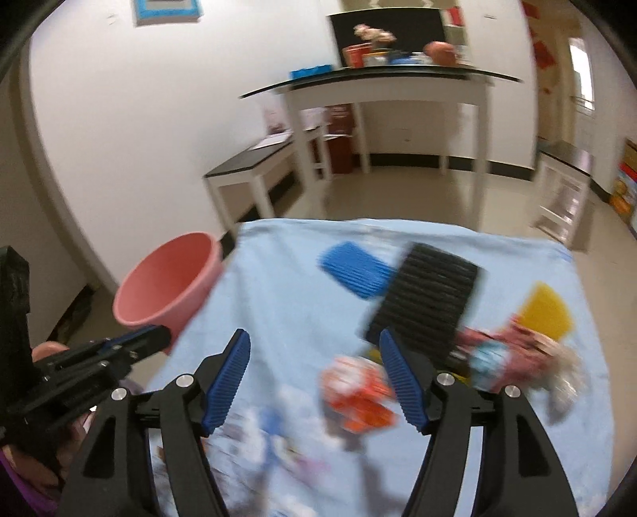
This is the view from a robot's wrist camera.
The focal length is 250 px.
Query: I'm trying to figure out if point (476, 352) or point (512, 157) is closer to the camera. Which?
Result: Point (476, 352).
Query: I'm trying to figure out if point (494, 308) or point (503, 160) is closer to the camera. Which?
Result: Point (494, 308).
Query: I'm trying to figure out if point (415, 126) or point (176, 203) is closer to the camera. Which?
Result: Point (176, 203).
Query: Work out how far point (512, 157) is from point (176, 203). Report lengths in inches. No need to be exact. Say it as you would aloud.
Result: Eighty-nine inches.
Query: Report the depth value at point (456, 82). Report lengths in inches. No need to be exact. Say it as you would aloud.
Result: Seventeen inches.
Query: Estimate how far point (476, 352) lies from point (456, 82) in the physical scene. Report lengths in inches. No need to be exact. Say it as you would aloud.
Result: Twenty-seven inches.
